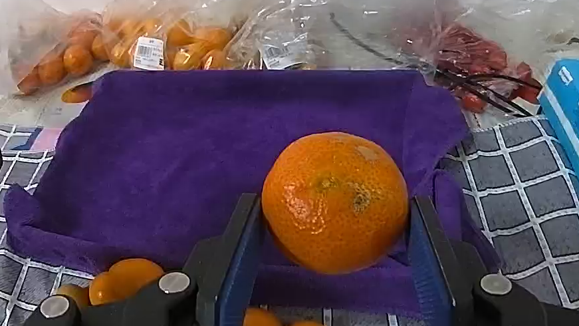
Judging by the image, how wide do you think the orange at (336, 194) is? 3.9 centimeters
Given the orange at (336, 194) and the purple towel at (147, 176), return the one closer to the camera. The orange
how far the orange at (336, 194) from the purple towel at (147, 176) 28.2 centimeters
